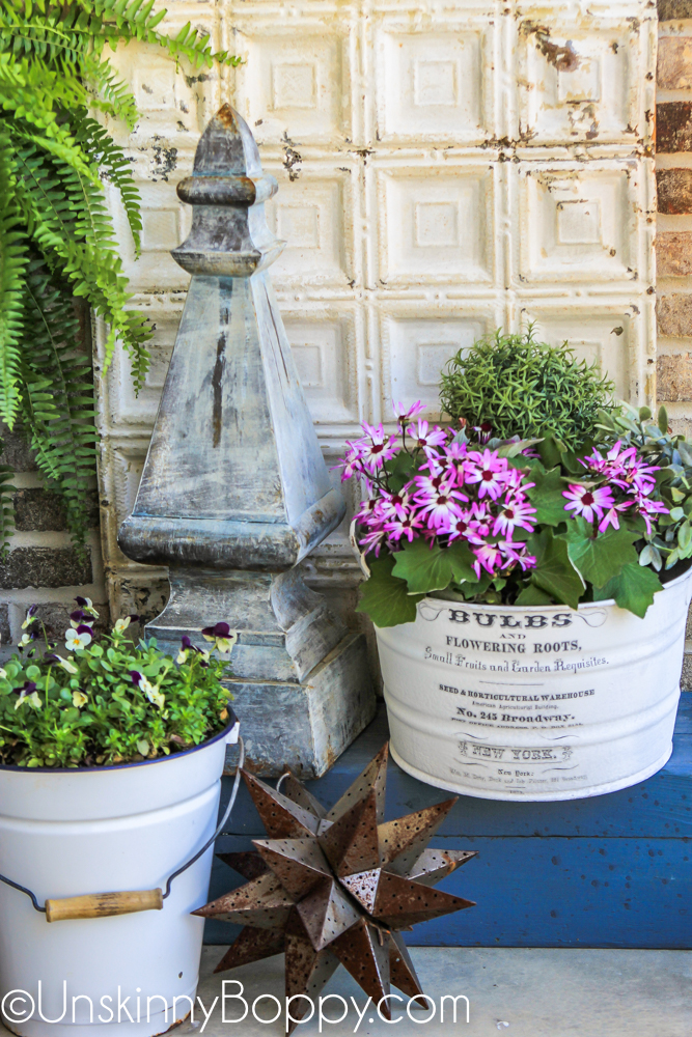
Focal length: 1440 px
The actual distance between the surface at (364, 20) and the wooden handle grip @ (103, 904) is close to 0.88 meters.
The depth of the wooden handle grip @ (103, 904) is 1.19 meters.
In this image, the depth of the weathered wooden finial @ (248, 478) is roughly 1.35 meters.
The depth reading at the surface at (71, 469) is 1.48 meters.
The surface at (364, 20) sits 1.44 meters from the camera.
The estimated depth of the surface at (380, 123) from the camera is 1.45 meters.
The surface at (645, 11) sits 1.42 meters from the camera.
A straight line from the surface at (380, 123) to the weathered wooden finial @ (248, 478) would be 0.40 meters long.
